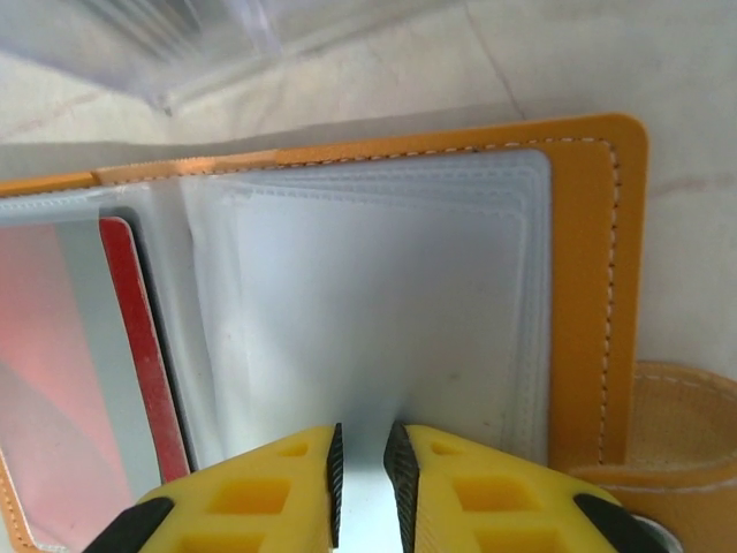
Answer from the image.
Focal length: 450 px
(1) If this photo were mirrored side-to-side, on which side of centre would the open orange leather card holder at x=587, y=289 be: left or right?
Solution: left
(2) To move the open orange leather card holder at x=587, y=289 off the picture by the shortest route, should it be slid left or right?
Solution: right
